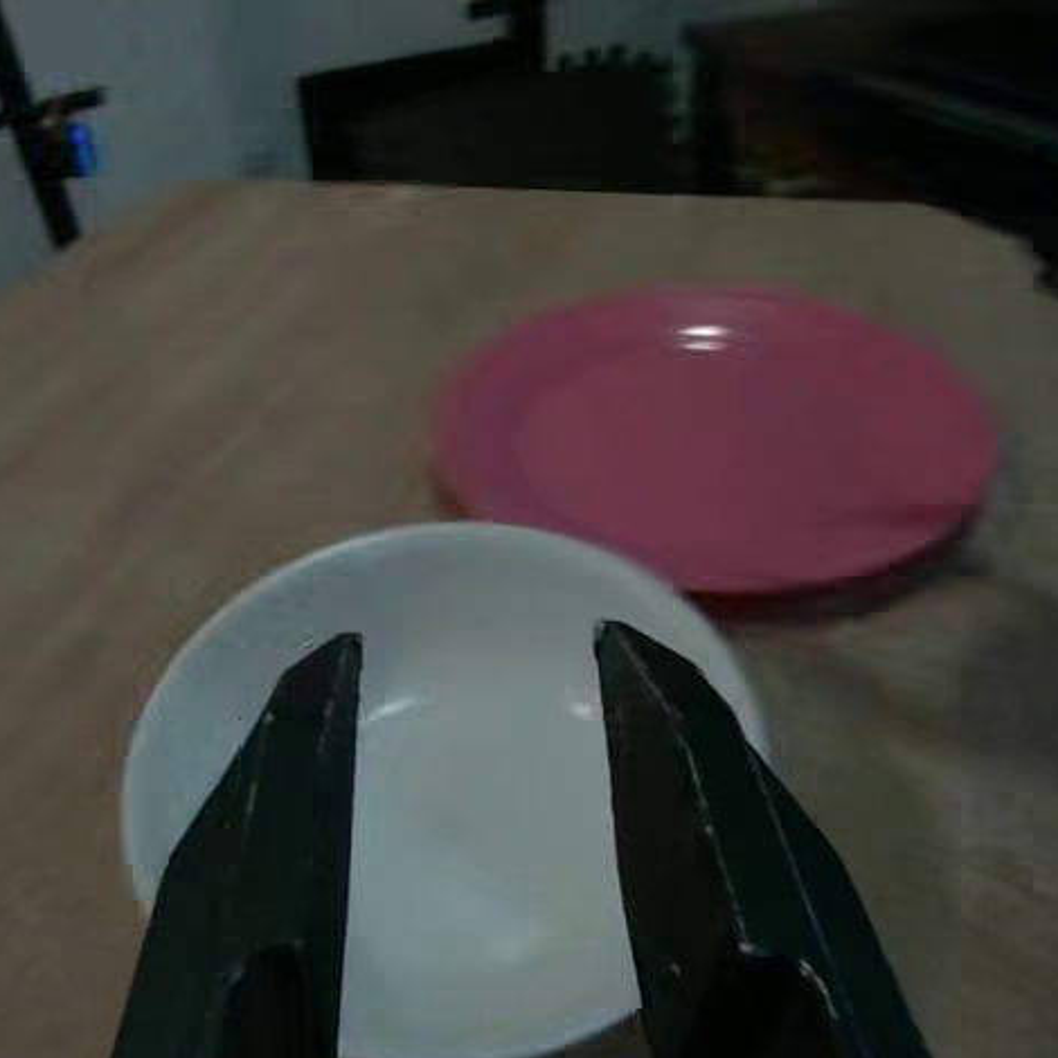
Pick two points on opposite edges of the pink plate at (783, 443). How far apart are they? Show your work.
Physical size ≈ 19.4 cm
Opposite edges: (435, 443), (996, 443)
Apparent size = 996 − 435 = 561 px
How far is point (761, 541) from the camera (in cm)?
29.6
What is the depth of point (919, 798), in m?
0.229
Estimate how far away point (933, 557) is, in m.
0.286
